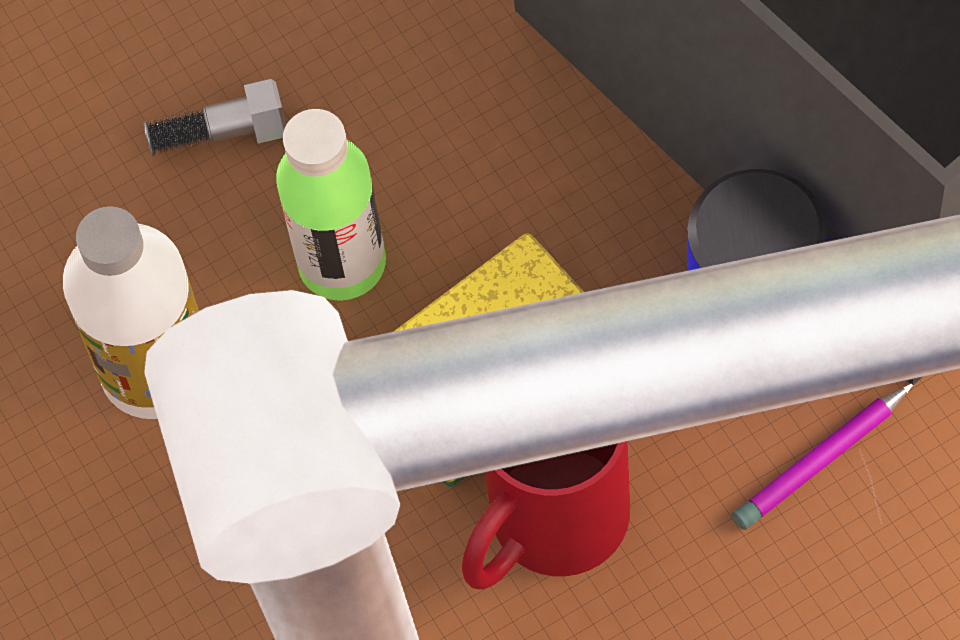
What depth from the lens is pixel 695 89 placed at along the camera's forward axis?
157.3cm

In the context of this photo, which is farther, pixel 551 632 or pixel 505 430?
pixel 551 632

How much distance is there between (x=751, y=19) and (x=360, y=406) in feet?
1.99

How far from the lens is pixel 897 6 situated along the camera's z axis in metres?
1.69

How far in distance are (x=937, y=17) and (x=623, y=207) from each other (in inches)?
7.83

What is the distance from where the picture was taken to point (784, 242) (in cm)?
150.8

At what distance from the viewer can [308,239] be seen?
5.198 feet

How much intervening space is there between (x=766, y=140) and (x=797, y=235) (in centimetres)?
5.8

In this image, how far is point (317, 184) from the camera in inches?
60.74

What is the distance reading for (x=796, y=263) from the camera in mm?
931

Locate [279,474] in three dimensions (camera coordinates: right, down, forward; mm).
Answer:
(-55, 42, 873)

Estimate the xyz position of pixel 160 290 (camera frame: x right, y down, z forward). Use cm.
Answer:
(-15.2, -1.4, 152.3)

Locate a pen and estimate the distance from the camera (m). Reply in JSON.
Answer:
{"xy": [817, 459], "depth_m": 1.581}

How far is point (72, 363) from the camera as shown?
64.49 inches

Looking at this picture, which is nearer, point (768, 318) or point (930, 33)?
point (768, 318)

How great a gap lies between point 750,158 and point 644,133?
11.2 centimetres

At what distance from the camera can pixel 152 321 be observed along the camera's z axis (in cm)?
152.7

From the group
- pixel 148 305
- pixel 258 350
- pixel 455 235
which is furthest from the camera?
pixel 455 235
